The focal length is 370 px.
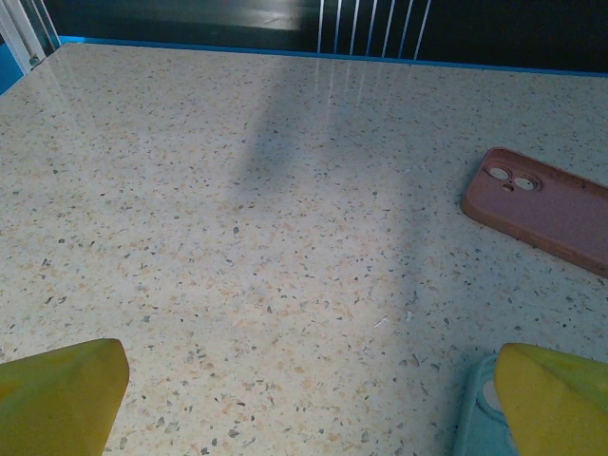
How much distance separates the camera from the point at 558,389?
71 mm

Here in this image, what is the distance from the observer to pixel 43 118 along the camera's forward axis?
29.6 centimetres

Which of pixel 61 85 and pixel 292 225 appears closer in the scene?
pixel 292 225

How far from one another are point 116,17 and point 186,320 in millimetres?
389

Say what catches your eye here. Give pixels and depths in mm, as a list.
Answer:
- red case (541, 210): 241 mm

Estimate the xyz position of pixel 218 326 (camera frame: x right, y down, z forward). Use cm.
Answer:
(-4.2, 4.8, 18.1)

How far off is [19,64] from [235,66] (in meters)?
0.236

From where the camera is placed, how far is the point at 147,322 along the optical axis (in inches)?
7.11

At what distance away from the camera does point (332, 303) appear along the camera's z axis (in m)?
0.192

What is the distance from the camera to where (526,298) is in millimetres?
198

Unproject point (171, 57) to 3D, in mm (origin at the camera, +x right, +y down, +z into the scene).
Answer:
(-137, -176, 381)

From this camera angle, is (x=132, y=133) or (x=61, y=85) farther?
(x=61, y=85)

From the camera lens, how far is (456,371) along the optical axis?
0.558ft

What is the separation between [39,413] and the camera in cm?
6.6

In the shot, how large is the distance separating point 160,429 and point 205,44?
406 mm

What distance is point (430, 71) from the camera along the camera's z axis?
1.244 feet

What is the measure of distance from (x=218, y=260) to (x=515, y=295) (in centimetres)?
16.4

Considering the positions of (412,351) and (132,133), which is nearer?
(412,351)
